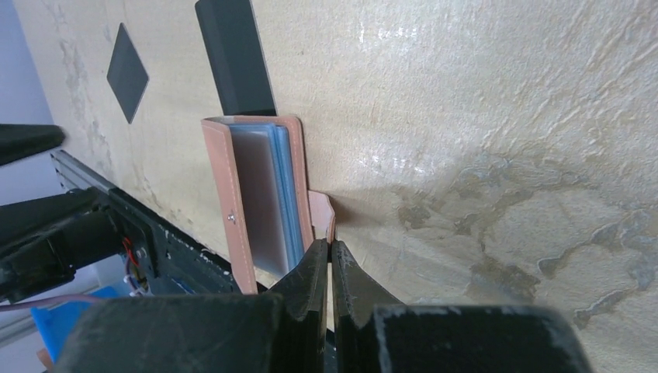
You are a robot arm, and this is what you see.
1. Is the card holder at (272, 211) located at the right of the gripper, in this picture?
No.
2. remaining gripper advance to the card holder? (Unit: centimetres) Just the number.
5
